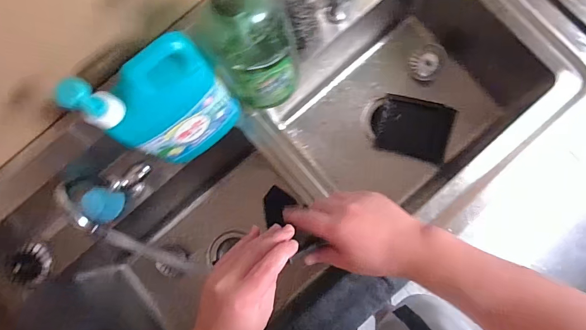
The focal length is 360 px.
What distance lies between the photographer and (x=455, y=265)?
1.068 ft

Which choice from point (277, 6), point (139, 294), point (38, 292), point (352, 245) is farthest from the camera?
point (139, 294)

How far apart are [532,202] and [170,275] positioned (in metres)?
1.547

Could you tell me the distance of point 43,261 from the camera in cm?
60.6

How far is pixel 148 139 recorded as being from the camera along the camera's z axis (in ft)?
1.547

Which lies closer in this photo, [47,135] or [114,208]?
[47,135]

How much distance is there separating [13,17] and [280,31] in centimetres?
34.2

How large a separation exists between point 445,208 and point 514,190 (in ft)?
4.251

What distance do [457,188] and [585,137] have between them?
1.271 metres

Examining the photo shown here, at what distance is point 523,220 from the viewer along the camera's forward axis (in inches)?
62.10

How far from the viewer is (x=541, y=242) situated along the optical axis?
1.539 m

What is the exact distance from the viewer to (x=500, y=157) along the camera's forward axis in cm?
55.3

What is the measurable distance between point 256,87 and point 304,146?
292 mm

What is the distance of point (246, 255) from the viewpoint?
375 millimetres

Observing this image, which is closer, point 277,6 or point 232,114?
point 277,6

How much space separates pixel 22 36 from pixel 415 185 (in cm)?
69.1

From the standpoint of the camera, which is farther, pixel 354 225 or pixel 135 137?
pixel 135 137

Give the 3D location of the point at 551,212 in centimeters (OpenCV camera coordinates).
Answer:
(113.6, 20.7, 151.5)

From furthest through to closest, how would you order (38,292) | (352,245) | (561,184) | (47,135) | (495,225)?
(495,225) > (561,184) > (38,292) > (47,135) > (352,245)

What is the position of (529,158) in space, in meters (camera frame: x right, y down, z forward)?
(1.066, -0.029, 1.566)

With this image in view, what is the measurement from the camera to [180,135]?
0.510 m

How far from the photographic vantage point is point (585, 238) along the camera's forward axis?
1298mm

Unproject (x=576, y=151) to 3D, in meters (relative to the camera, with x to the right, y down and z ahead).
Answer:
(1.182, -0.057, 1.436)
